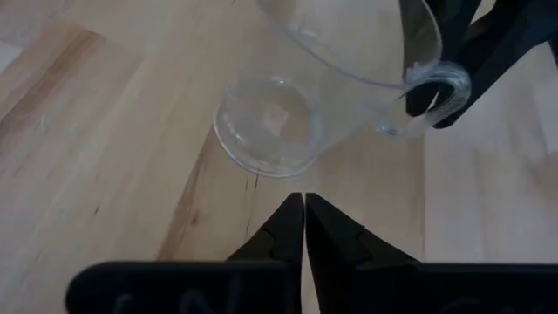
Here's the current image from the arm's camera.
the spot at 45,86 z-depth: 129 millimeters
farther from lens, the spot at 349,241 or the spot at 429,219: the spot at 429,219
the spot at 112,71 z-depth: 144 millimeters
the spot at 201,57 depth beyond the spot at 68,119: 39 millimeters
